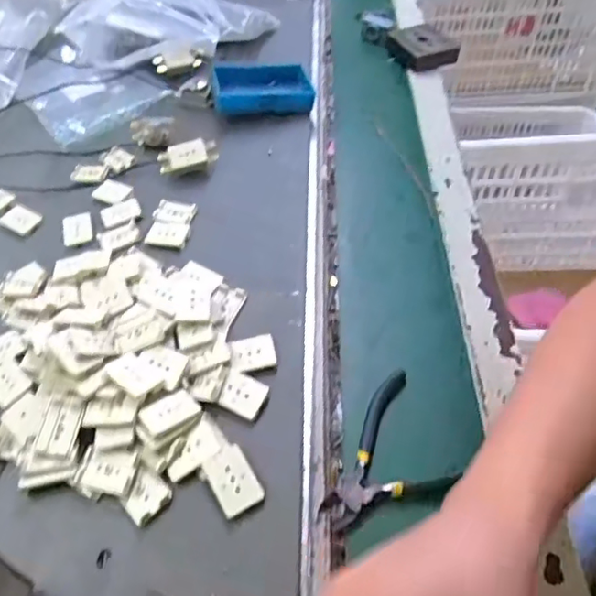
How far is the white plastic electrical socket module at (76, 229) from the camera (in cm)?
56.0
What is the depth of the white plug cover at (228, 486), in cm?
37.0
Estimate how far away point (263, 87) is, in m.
0.663
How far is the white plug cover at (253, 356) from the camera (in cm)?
43.9
